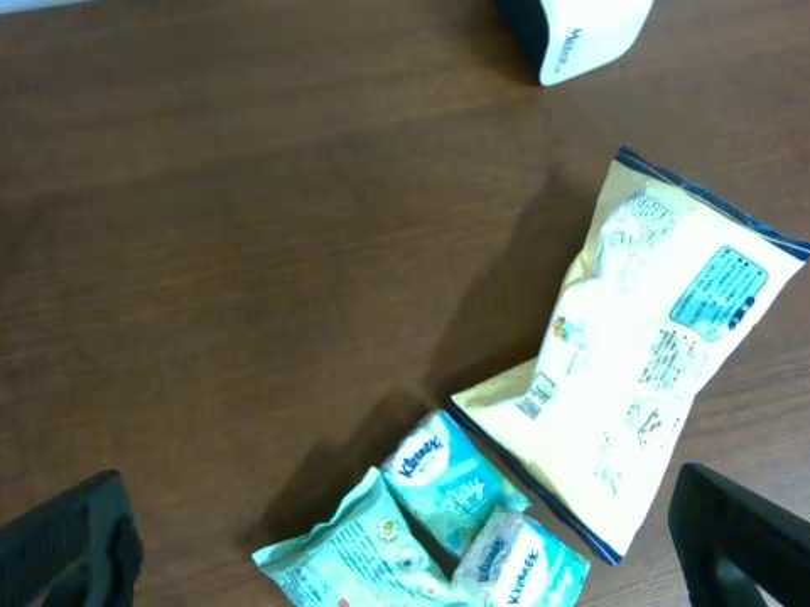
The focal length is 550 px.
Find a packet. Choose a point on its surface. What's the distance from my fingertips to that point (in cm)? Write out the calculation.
Where the fingertips would meet: pixel (400, 499), depth ≈ 9.5 cm
Packet: pixel (446, 483), depth ≈ 30.2 cm
Ahead = object depth - fingertip depth = 30.2 - 9.5 = 20.7 cm
Right of the fingertips ≈ 2.3 cm
Down from the fingertips ≈ 6.4 cm
Distance = √(ahead² + right² + down²) = √(20.7² + 2.3² + 6.4²) = 21.8 cm
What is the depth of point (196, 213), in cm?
36.7
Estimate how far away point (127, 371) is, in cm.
33.5
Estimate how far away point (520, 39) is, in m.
0.418
